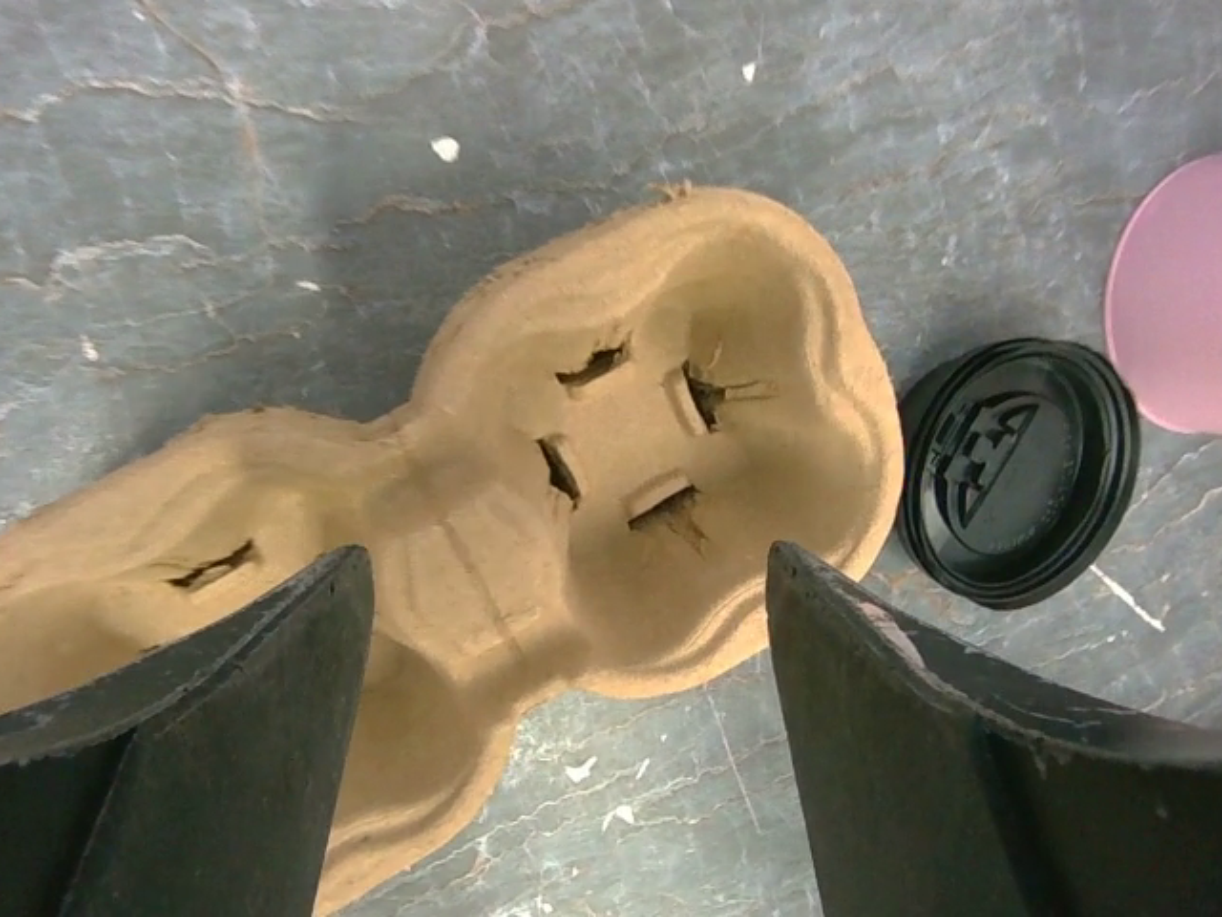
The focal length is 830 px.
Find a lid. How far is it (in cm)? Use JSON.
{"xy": [1020, 411], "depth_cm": 27.8}
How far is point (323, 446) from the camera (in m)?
0.172
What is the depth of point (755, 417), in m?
0.214
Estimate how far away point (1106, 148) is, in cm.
29.6
